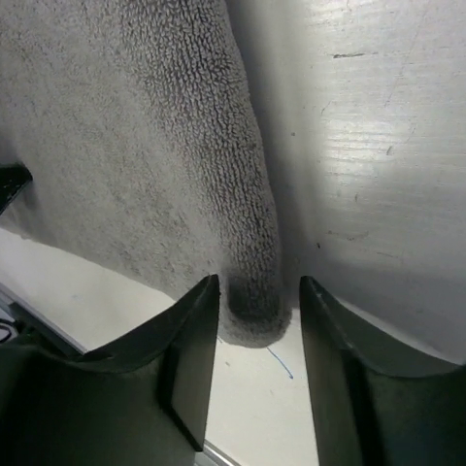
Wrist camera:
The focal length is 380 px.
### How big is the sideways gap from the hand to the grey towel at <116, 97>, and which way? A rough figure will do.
6 centimetres left

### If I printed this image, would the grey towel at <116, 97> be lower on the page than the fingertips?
no

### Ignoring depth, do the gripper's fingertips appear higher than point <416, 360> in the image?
yes

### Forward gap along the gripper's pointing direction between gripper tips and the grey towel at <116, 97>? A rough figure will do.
7 centimetres

